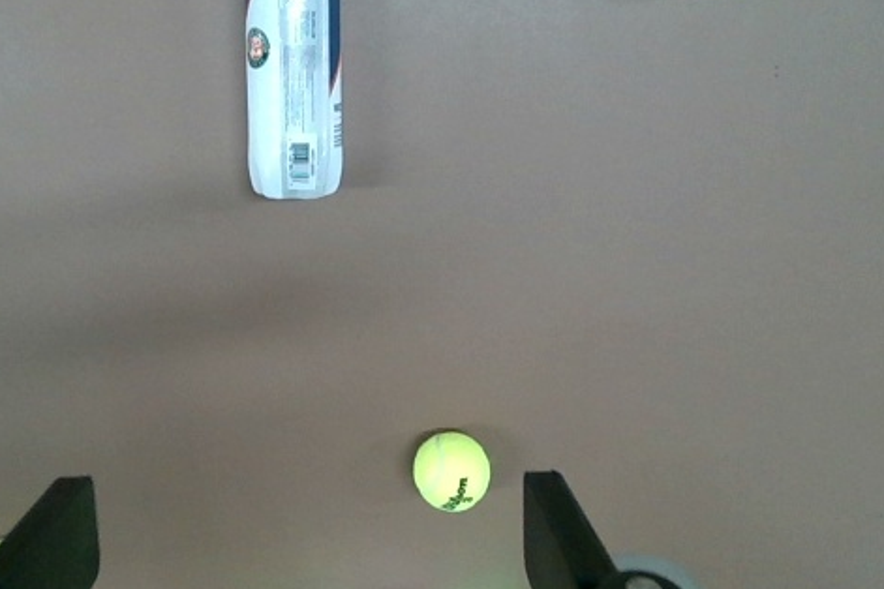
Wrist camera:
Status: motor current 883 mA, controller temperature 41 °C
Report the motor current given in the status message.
883 mA
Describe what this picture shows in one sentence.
A yellow-green tennis ball lies near the dark fingers of a gripper, with a white package bearing a barcode farther away at the top of the view.
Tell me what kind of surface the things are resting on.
They are on a plain, smooth, brownish-grey surface.
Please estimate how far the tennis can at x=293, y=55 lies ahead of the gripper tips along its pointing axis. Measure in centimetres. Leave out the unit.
39.4
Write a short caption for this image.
Tennis ball near a gripper
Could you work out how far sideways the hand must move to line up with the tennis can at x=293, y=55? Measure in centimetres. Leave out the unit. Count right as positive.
-3.4
